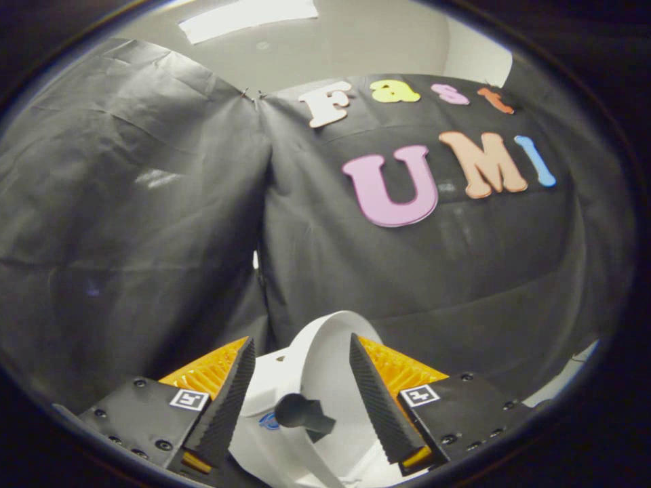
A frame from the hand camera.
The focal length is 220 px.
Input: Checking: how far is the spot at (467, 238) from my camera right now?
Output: The spot at (467, 238) sits about 64.3 cm away.
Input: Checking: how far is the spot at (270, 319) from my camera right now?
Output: The spot at (270, 319) sits about 71.3 cm away.
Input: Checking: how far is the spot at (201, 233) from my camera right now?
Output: The spot at (201, 233) sits about 50.2 cm away.
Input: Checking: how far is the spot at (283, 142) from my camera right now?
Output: The spot at (283, 142) sits about 87.4 cm away.
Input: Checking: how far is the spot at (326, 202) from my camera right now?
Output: The spot at (326, 202) sits about 78.7 cm away.
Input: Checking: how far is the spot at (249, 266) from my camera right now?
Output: The spot at (249, 266) sits about 68.6 cm away.
